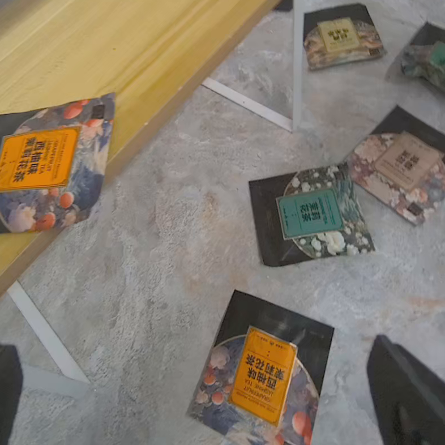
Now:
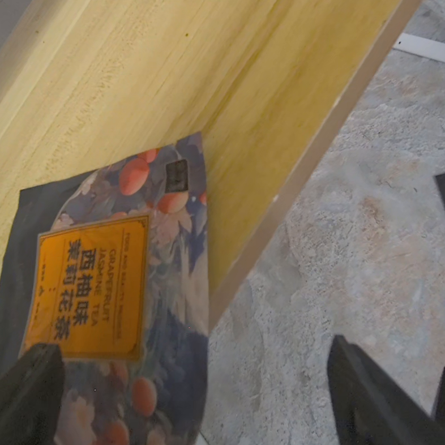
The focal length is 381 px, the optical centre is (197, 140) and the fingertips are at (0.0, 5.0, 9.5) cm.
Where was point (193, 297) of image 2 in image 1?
[98, 160]
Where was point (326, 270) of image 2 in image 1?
[176, 234]
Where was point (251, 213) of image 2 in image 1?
[132, 129]
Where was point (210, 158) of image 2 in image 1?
[118, 105]
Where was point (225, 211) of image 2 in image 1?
[120, 128]
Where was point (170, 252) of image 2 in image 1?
[89, 143]
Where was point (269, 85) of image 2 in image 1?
[156, 77]
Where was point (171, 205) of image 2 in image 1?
[93, 123]
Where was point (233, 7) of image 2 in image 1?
[142, 41]
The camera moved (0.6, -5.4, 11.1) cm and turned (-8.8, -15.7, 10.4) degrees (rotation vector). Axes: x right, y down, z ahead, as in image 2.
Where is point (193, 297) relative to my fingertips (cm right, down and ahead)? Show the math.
In image 1: (98, 160)
Lens distortion: small
With the camera's turn undone = (98, 160) rotated by (8.8, 15.7, -10.4) degrees = (204, 109)
Disparity in y = 109 - 297 = -188 px
Pixels from centre = 109 - 140 = -31 px
Depth = (focal length · move down - pixels from centre · move ahead) / disparity = (381 · (-5.4) - (-31) · 11.1) / (-188) = (-2057.4 - (-344.1)) / (-188) = -1713.3 / (-188) = 9.1 cm
Right of the camera ≈ -0.1 cm
Down from the camera ≈ 3.5 cm
From the fingertips = (right, down, depth) - fingertips = (-0.1, 3.5, 9.1) - (0.0, 5.0, 9.5) = (-0.1, -1.5, -0.4) cm
Between the fingers? maybe
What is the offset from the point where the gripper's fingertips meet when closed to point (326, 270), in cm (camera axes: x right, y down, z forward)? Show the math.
In image 1: (176, 234)
Lens distortion: small
With the camera's turn undone = (176, 234) rotated by (8.8, 15.7, -10.4) degrees = (293, 168)
Disparity in y = 168 - 270 = -102 px
Pixels from centre = 168 - 140 = 28 px
Depth = (focal length · move down - pixels from centre · move ahead) / disparity = (381 · (-5.4) - 28 · 11.1) / (-102) = (-2057.4 - 310.8) / (-102) = -2368.2 / (-102) = 23.2 cm
Right of the camera ≈ 7.9 cm
Down from the camera ≈ 7.4 cm
From the fingertips = (right, down, depth) - fingertips = (7.9, 7.4, 23.2) - (0.0, 5.0, 9.5) = (7.9, 2.4, 13.7) cm
Between the fingers? no
